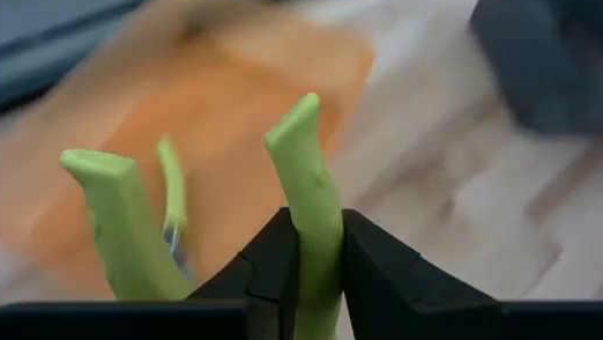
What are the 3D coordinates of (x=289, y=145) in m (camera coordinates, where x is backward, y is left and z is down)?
(-0.106, 0.004, -0.007)

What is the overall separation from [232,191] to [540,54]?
327 mm

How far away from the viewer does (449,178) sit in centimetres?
35.9

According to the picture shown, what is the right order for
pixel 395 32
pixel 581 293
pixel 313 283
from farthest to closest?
pixel 395 32 > pixel 581 293 > pixel 313 283

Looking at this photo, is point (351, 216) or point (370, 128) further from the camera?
point (370, 128)

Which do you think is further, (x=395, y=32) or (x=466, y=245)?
(x=395, y=32)

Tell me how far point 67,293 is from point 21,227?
5.9 cm

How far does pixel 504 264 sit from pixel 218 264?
23.5 cm

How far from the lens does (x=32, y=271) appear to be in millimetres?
260

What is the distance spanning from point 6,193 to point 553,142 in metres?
0.51

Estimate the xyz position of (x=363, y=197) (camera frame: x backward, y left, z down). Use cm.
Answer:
(-33.9, -5.5, 2.4)

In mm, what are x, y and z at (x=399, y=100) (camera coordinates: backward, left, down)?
(-399, -103, -74)

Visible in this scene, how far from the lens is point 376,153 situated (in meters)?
0.36

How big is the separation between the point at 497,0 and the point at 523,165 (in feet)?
0.63

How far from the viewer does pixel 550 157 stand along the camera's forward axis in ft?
1.27

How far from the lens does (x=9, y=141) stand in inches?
11.63

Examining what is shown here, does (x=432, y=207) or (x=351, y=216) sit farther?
(x=432, y=207)

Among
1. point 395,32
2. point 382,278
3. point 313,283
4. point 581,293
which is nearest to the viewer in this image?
point 382,278

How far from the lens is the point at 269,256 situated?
2.96 inches

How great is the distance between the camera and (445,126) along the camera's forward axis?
391 mm

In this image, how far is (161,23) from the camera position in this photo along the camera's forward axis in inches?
14.69

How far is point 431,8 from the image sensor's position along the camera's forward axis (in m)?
0.49

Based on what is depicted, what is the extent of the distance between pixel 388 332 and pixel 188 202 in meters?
0.27
